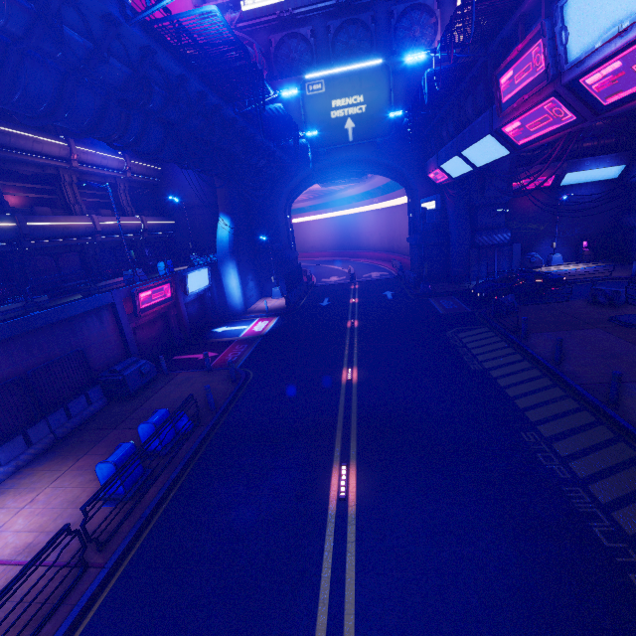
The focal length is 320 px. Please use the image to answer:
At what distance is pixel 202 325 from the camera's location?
1003 inches

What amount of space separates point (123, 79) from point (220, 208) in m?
17.7

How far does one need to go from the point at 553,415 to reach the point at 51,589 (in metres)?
13.5

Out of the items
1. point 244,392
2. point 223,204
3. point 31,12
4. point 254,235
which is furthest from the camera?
point 254,235

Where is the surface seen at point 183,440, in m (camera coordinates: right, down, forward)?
(-4.61, 4.20, 10.89)

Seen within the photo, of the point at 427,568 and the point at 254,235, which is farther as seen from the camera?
the point at 254,235

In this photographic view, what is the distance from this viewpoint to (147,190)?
95.2 ft

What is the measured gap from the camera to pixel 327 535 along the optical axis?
7117mm

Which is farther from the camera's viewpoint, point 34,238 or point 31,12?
point 34,238

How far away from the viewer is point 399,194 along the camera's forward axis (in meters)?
38.1

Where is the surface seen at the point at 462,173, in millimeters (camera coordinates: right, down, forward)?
(9740, -9740, 21422)

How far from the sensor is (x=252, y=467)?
9.48m

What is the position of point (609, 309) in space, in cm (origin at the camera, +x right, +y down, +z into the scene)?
(1581, -46, 1723)

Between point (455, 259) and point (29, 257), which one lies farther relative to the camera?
point (455, 259)

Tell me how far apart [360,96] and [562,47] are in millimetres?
21594

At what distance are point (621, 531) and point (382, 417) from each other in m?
6.08

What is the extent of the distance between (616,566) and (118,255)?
29.9 m

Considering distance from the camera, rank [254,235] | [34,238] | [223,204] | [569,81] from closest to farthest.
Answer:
[569,81] < [34,238] < [223,204] < [254,235]

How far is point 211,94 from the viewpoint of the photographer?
13.2 metres

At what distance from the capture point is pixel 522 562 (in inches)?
238

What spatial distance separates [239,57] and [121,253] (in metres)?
19.3

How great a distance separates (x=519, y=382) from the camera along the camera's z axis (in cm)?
1198

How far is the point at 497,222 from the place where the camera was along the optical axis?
27.0m
